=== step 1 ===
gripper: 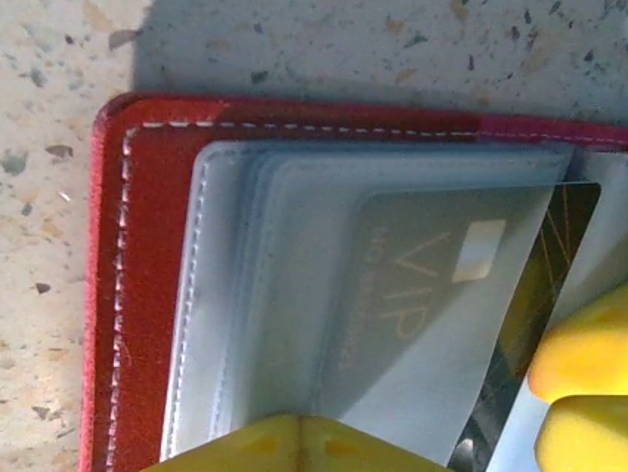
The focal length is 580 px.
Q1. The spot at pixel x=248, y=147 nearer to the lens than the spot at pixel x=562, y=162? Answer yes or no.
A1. Yes.

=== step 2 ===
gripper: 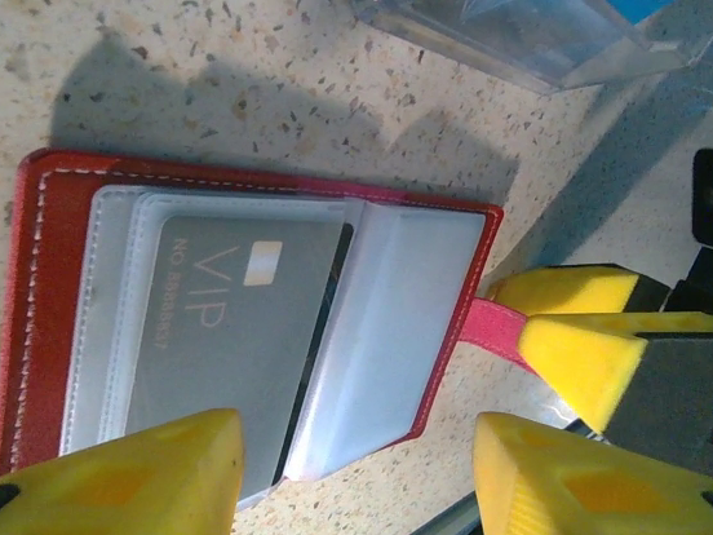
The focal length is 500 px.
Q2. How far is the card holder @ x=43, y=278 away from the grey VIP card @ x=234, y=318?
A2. roughly 4.1 centimetres

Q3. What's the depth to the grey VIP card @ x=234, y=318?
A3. Its depth is about 11.6 centimetres.

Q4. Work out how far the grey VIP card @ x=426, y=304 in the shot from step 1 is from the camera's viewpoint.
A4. The grey VIP card @ x=426, y=304 in the shot from step 1 sits about 9.3 centimetres away.

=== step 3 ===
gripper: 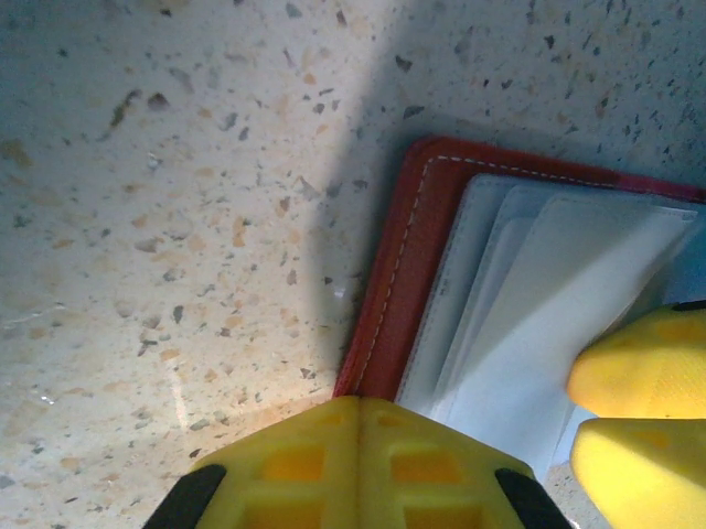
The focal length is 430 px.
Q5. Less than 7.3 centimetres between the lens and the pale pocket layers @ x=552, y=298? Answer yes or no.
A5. No.

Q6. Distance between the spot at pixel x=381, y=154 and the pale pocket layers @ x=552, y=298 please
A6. It comes to 5.9 centimetres.

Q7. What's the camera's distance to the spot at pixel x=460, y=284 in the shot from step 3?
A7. It's roughly 8.7 centimetres from the lens.

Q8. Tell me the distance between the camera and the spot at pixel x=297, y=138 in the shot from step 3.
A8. Roughly 6.4 centimetres.

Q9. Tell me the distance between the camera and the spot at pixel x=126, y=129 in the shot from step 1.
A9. Somewhere near 6.1 centimetres.

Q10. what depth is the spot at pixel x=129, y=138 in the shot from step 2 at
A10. The depth is 9.3 centimetres.

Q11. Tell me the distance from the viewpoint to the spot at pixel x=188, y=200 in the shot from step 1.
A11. Roughly 6.8 centimetres.

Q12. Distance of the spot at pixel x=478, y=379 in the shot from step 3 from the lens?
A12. Its depth is about 10.3 centimetres.

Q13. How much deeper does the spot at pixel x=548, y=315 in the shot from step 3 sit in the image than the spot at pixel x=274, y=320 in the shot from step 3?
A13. The spot at pixel x=548, y=315 in the shot from step 3 is 2.8 centimetres farther back.

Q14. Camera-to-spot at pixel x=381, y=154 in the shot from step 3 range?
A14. About 7.2 centimetres from the camera.

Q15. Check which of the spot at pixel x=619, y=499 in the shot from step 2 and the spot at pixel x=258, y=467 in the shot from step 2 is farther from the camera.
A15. That's the spot at pixel x=258, y=467 in the shot from step 2.

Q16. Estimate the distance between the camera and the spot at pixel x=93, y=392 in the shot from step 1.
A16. About 7.4 centimetres.

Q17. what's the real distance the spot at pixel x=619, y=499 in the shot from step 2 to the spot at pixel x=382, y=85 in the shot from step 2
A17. Approximately 10.5 centimetres.

